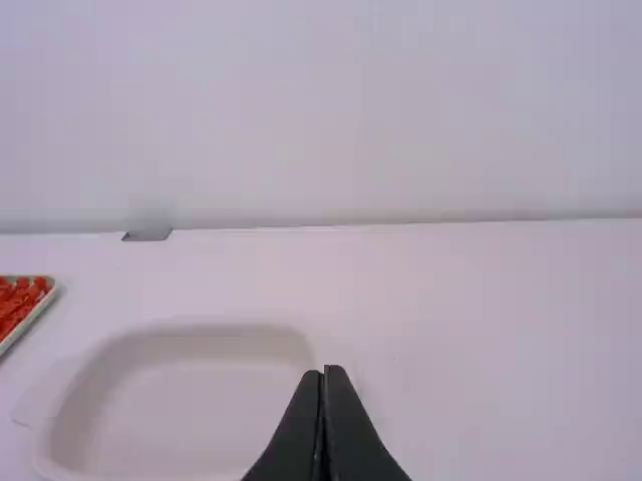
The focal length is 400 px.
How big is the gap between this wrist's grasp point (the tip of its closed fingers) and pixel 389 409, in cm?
24.2

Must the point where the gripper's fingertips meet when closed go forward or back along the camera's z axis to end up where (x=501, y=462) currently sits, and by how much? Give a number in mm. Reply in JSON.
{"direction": "forward", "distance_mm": 177}

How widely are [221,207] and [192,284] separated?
160 mm

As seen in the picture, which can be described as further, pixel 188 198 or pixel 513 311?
pixel 188 198

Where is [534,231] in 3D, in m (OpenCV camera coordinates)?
(0.302, -0.019, 0.557)

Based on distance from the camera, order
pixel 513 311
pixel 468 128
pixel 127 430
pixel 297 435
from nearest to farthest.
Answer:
1. pixel 297 435
2. pixel 127 430
3. pixel 513 311
4. pixel 468 128

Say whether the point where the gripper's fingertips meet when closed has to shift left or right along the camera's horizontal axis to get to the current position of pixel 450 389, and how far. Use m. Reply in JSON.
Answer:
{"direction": "right", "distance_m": 0.106}

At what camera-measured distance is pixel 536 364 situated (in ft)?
1.14

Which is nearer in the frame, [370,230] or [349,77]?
[349,77]

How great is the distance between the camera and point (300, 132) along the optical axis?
1.752 feet

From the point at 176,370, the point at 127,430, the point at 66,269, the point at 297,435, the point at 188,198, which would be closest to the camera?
the point at 297,435

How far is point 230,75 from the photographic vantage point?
497 millimetres

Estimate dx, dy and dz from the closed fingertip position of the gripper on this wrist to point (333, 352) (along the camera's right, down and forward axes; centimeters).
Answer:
(1.0, 6.4, 26.9)

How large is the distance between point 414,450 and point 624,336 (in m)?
0.25

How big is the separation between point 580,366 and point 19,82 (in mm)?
705

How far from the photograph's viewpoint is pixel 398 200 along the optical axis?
0.58m

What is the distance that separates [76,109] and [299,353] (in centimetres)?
44.3

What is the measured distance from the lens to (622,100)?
0.52 m

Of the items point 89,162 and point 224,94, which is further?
point 89,162

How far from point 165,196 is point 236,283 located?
0.679ft

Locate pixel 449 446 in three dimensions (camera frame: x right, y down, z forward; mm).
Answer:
(92, 146, 283)

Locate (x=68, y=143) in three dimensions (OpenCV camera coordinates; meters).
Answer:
(-0.347, -0.139, 0.533)

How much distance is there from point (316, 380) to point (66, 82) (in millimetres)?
574

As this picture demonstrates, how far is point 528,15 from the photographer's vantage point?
47.2 cm

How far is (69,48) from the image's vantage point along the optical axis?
477 mm

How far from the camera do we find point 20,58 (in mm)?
482

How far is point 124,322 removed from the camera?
1.325 ft
